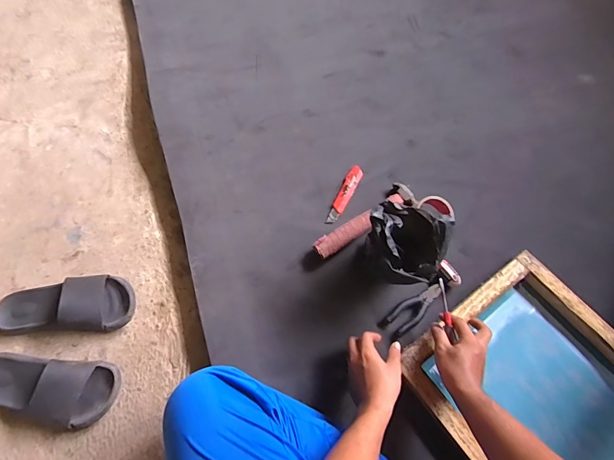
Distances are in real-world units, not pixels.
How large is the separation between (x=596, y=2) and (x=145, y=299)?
5.052ft

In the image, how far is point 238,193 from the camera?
82.7 centimetres

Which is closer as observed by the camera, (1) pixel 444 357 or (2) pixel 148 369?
(1) pixel 444 357

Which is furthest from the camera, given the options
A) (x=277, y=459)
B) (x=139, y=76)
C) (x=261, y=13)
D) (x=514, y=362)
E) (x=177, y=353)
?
(x=261, y=13)

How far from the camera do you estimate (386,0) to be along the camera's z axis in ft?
3.637

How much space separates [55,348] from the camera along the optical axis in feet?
2.410

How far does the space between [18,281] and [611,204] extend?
1.319 meters

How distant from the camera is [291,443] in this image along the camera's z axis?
20.22 inches

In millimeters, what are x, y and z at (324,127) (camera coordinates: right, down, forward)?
(44, -259, 904)

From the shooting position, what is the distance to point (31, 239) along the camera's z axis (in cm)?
83.8

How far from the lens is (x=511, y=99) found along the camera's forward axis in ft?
3.053

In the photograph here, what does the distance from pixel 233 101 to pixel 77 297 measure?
1.893ft

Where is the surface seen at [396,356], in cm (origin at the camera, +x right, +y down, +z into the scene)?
(15.5, 21.9, 61.9)

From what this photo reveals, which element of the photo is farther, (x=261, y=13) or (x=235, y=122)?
(x=261, y=13)

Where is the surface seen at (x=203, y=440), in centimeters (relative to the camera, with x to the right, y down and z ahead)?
(-13.9, 28.3, 48.4)

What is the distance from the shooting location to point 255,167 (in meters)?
0.852

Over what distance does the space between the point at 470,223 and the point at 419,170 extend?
6.79 inches

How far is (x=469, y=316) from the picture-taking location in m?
0.670

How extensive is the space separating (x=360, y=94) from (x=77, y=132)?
744mm

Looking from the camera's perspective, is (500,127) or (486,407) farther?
(500,127)

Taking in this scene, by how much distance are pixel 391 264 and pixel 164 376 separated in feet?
1.616

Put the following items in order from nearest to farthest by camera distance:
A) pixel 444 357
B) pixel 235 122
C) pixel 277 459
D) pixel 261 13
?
pixel 277 459 < pixel 444 357 < pixel 235 122 < pixel 261 13

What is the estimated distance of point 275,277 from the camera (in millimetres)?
755
